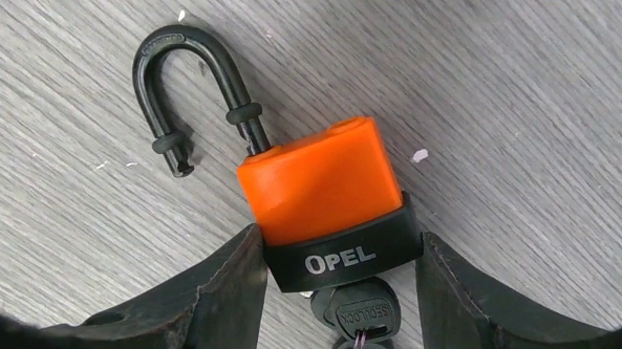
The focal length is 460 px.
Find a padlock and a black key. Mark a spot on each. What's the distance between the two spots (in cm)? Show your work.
Padlock: pixel (328, 202), depth ≈ 13.0 cm
Black key: pixel (357, 307), depth ≈ 14.8 cm
Gap across the image ≈ 3.6 cm
Depth gap = 14.8 − 13.0 = 1.8 cm
Distance = √(gap across the image² + depth gap²) = √(3.6² + 1.8²) = 4.0 cm
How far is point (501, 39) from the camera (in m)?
0.13
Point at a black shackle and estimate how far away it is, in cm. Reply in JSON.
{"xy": [177, 36], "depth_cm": 12.6}
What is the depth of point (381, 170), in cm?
12.7
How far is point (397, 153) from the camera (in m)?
0.14
